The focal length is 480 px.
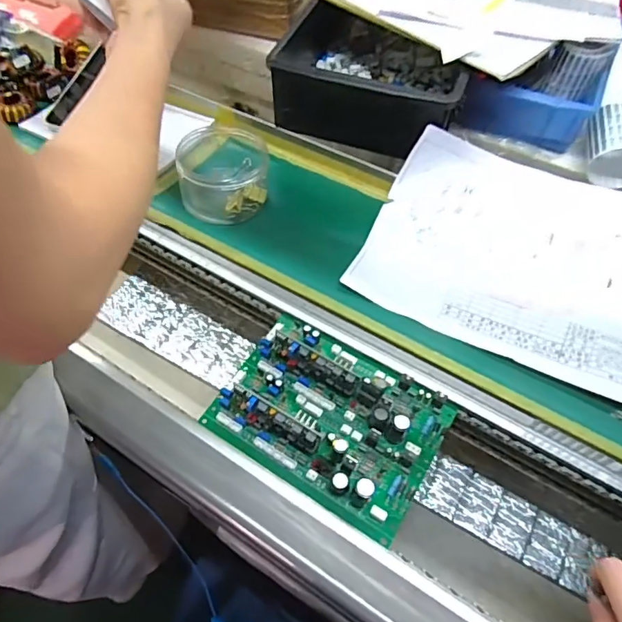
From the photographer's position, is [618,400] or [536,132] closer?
[618,400]

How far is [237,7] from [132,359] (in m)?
0.455

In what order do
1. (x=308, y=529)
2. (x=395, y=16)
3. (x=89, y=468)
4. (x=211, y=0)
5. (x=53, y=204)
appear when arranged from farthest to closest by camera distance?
(x=211, y=0), (x=395, y=16), (x=89, y=468), (x=308, y=529), (x=53, y=204)

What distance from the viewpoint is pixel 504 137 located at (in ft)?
1.838

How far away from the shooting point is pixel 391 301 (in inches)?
18.73

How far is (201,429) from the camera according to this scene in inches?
15.36

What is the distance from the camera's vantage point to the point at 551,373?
0.431m

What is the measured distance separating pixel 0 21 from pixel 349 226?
24.34 inches

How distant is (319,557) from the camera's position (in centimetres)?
34.0

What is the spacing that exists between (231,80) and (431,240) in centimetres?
41.6

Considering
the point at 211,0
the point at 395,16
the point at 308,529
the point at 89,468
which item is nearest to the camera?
the point at 308,529

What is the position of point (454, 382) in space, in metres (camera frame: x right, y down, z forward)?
(0.123, 0.062, 0.424)

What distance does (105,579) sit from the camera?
71.5cm

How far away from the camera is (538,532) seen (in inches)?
18.12

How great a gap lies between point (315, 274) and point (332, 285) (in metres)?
0.022

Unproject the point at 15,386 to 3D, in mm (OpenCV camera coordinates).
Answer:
(-200, 51, 310)

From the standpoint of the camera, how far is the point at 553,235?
1.602 feet

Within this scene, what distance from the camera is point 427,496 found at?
18.55 inches

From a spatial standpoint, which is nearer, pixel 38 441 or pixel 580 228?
pixel 38 441

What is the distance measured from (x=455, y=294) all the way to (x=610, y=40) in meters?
0.299

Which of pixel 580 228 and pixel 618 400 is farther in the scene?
pixel 580 228

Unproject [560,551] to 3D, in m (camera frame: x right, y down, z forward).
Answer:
(0.227, 0.221, 0.452)

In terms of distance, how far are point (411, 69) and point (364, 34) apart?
0.263 feet
